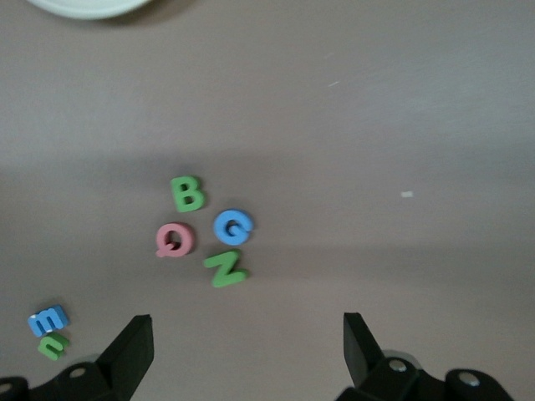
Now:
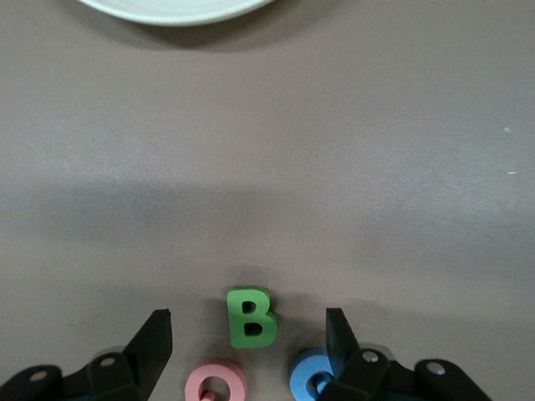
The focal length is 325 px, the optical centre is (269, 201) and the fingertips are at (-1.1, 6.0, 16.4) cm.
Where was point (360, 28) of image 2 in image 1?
out of view
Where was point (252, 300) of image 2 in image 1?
[186, 182]
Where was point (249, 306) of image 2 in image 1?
[185, 187]
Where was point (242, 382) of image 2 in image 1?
[187, 231]
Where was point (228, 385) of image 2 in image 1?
[181, 236]
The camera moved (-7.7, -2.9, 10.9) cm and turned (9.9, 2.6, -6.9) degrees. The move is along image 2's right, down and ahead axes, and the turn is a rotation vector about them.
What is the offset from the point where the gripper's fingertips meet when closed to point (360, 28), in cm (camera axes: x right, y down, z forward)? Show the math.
Match in image 1: out of view, so can't triangulate
Estimated depth ≈ 17.0 cm
Right of the camera ≈ 4.8 cm
Down from the camera ≈ -9.2 cm
From the fingertips = (right, down, depth) - fingertips = (4.8, -9.2, 17.0) - (-1.1, 6.0, 16.4) = (5.9, -15.2, 0.6) cm
Between the fingers? no
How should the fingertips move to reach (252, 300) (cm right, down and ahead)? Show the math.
Match in image 1: (186, 182)
Lens distortion: small
Without the rotation = (186, 182) rotated by (-9.9, -2.6, 6.9) degrees = (169, 227)
Shift in x = 169 - 252 = -83 px
Pixels from centre = 169 - 269 = -100 px
Depth = (focal length · move right - pixels from centre · move ahead) / shift = (325 · (-7.7) - (-100) · 10.9) / (-83) = (-2502.5 - (-1090)) / (-83) = -1412.5 / (-83) = 17.0 cm
Right of the camera = (x - centre x) · depth / focal length = (252 - 269) · 17.0 / 325 = -0.9 cm
Down from the camera = (y - centre y) · depth / focal length = (300 - 201) · 17.0 / 325 = 5.2 cm
From the fingertips = (right, down, depth) - fingertips = (-0.9, 5.2, 17.0) - (-1.1, 6.0, 16.4) = (0.2, -0.8, 0.6) cm
Between the fingers? maybe
